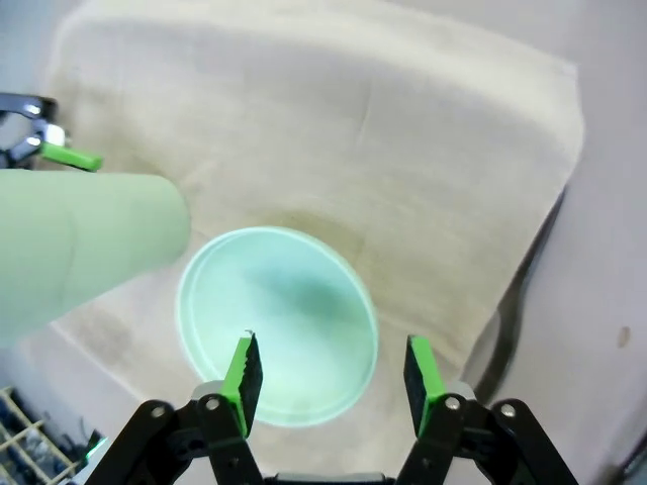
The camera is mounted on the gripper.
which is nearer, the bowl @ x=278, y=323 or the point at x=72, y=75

That would be the bowl @ x=278, y=323.

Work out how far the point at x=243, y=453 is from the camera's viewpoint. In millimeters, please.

The camera is 78 mm from the point at x=243, y=453.

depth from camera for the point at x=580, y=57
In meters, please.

It's 0.160 m away.

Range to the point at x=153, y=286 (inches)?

It's about 10.6 in away.

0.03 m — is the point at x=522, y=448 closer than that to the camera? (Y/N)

N.

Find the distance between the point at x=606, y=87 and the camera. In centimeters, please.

15.9 cm or so.

